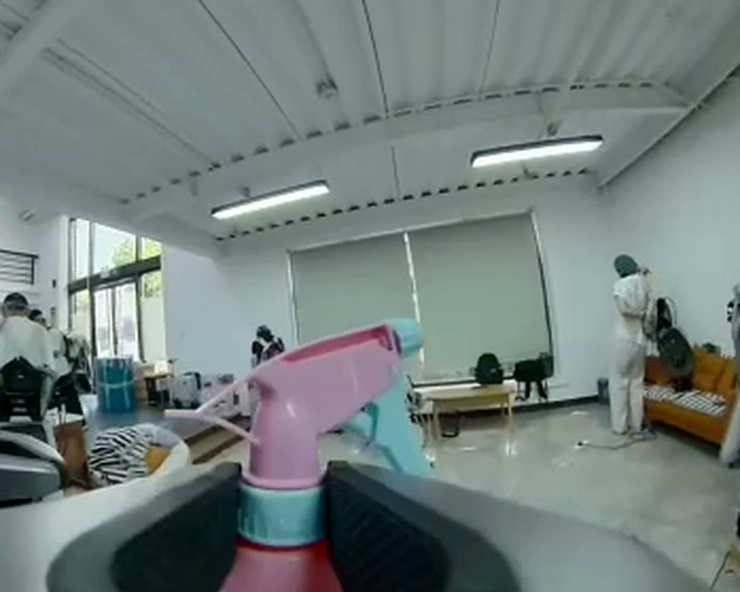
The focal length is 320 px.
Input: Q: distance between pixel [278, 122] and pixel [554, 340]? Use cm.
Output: Around 434.5 centimetres.
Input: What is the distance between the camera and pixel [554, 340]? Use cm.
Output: Pixel [554, 340] sits about 439.2 centimetres away.
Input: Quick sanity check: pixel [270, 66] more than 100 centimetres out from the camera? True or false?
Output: true
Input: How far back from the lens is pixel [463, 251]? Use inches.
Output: I'd say 186.5 inches.
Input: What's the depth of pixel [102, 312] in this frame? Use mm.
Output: It's about 5577 millimetres away.
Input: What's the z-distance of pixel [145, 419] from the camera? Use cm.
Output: 367.1 centimetres from the camera.
